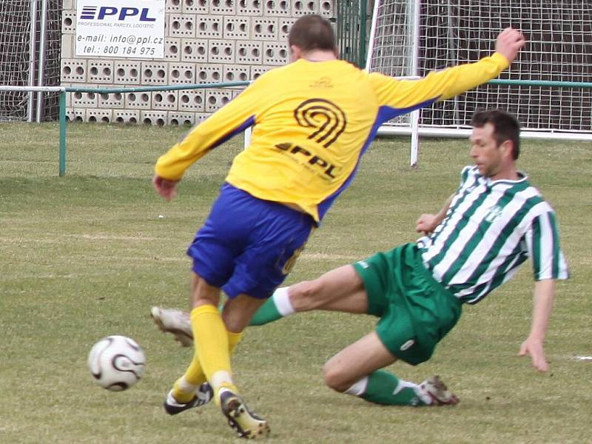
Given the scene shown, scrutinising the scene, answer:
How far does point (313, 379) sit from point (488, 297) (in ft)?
18.1

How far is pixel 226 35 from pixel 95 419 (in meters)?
37.4

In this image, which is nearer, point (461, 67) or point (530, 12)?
point (461, 67)

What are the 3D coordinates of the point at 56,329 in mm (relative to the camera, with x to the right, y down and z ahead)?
(-1315, 592, 14797)

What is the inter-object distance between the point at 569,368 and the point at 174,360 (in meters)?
1.98

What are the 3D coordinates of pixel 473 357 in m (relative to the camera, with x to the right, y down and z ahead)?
(0.93, 0.71, 14.01)

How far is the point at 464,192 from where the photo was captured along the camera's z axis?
12.1 m

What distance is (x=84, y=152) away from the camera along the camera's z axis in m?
38.5

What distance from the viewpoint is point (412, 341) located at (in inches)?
459

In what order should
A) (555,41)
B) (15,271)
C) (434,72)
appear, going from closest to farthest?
(434,72)
(15,271)
(555,41)

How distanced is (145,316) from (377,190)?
15.7 metres

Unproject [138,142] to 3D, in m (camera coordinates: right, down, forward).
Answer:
(-2.42, -1.22, 41.41)

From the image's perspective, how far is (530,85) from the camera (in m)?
35.8

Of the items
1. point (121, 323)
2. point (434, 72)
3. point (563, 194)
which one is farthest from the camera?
point (563, 194)

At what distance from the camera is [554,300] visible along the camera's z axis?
17703mm

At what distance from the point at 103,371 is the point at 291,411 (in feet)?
2.86

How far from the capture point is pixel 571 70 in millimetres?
45219

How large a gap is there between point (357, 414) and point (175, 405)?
0.94m

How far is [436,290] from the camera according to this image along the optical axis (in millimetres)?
11719

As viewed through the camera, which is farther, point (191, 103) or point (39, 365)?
point (191, 103)

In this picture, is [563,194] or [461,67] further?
[563,194]

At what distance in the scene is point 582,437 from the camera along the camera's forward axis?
10586 millimetres

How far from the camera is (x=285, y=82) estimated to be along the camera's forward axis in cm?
1054
